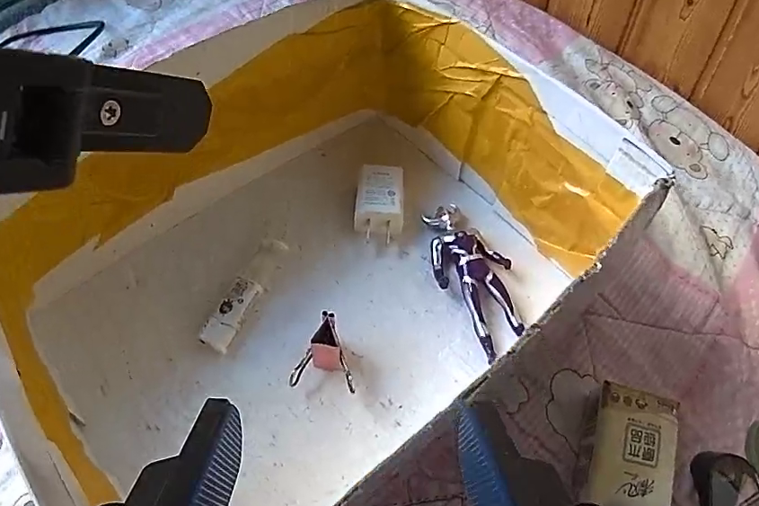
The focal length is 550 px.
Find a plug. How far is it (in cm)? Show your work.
Pixel: (378, 193)
Opposite edges: (377, 235), (382, 164)
Apparent size = √((382 − 377)² + (235 − 164)²) = 71 px
Real size ≈ 4.9 cm
Distance from the camera = focal length × real size / apparent size = 550 × 4.9 / 71 = 38.0 cm
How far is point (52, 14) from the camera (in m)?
0.527
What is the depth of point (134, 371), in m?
0.301
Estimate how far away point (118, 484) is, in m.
0.262
